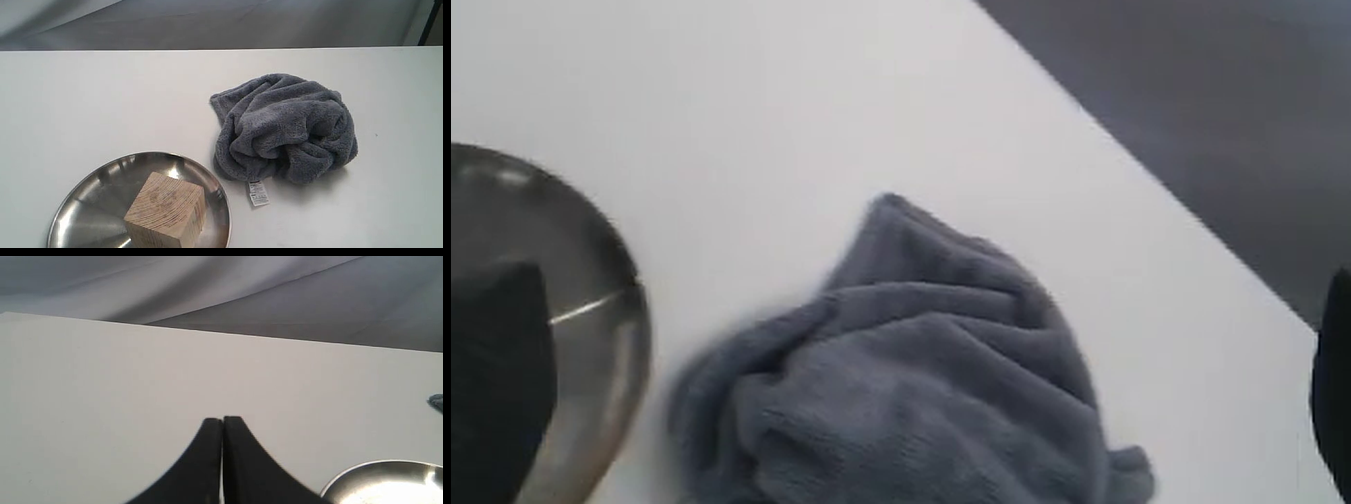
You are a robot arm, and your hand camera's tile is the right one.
The move that takes the tool tip to the towel seen at (906, 434), in its own frame, is 0.6 cm left, 24.4 cm down and 29.0 cm forward.
